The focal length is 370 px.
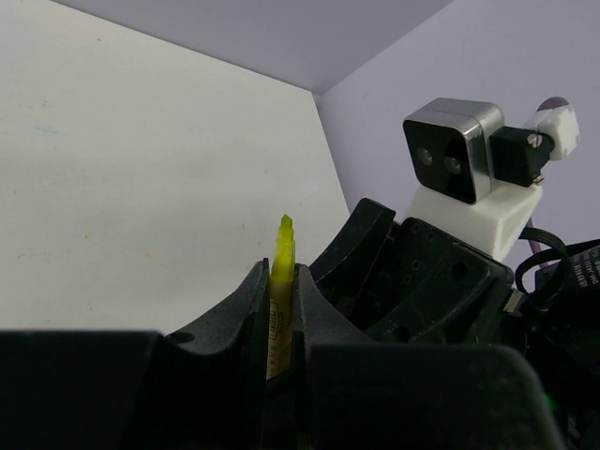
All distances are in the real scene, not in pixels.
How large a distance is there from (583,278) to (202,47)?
0.597 metres

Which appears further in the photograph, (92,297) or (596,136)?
(596,136)

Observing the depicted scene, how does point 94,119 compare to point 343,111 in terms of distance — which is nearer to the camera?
point 94,119

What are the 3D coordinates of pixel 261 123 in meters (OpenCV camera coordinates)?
(-0.067, -0.185, 0.650)

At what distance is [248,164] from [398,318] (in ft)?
1.600

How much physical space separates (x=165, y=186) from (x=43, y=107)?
0.152m

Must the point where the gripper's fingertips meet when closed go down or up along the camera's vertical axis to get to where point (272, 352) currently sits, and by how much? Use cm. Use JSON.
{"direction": "down", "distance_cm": 3.1}

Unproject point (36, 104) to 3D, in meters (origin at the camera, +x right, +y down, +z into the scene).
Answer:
(-0.281, -0.132, 0.388)

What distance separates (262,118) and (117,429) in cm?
66.5

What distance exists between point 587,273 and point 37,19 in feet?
1.861

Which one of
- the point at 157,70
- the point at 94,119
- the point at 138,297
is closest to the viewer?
the point at 138,297

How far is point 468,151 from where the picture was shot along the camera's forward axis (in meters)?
0.154

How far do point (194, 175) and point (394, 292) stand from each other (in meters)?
0.398

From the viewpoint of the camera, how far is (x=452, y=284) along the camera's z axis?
5.54 inches

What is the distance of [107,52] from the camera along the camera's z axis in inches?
18.54

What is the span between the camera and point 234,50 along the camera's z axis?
2.015 ft

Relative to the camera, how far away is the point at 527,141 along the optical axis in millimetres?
144

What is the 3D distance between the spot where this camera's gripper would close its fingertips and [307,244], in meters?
0.491

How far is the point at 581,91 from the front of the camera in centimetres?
53.9

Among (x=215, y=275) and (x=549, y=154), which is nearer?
(x=549, y=154)

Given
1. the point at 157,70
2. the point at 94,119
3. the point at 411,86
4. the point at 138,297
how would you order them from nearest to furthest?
the point at 138,297, the point at 94,119, the point at 157,70, the point at 411,86

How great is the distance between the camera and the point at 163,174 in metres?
0.475

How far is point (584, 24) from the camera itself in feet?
1.750

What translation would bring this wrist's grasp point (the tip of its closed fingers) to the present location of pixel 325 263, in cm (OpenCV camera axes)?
(2.0, 0.1, 3.6)

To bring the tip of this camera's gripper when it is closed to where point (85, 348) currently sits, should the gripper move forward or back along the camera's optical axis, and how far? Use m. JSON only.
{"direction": "back", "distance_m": 0.115}

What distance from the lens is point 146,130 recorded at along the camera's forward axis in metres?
0.477

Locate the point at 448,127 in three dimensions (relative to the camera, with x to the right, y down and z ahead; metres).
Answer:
(0.064, -0.043, 0.156)
